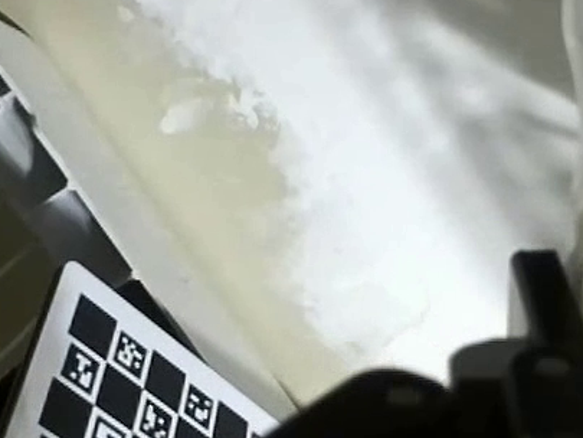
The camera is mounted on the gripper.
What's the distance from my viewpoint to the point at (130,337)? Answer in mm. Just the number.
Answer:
423
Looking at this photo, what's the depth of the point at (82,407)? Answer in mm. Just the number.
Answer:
388
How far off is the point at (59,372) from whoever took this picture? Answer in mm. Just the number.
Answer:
386
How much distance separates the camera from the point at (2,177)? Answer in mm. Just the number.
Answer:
502
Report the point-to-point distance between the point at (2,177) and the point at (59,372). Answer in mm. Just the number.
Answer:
146
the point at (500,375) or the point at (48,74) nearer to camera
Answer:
point at (500,375)
